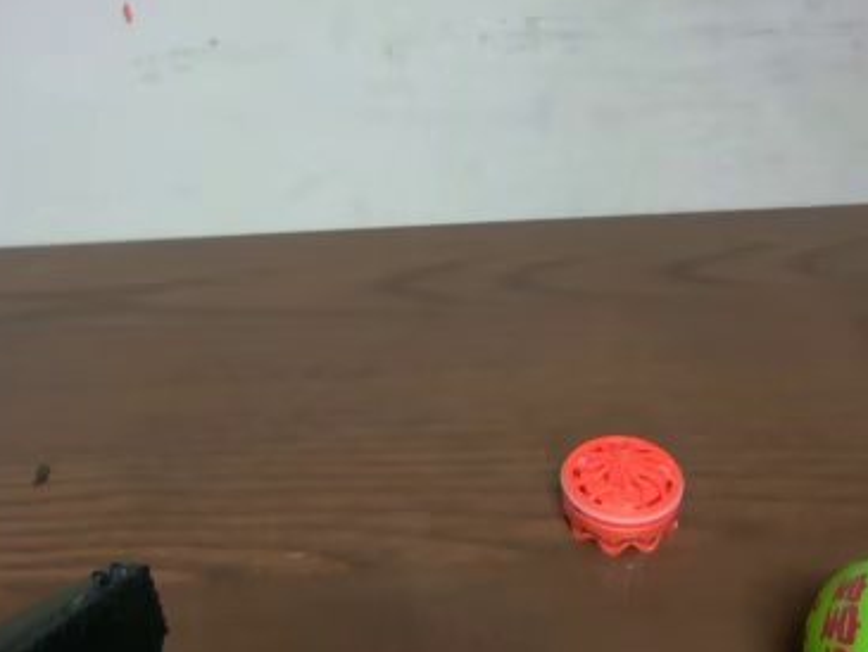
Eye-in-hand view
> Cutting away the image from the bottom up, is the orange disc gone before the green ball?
No
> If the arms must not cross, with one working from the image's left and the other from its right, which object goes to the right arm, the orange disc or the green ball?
The green ball
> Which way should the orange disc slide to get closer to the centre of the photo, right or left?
Left
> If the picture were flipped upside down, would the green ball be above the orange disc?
Yes
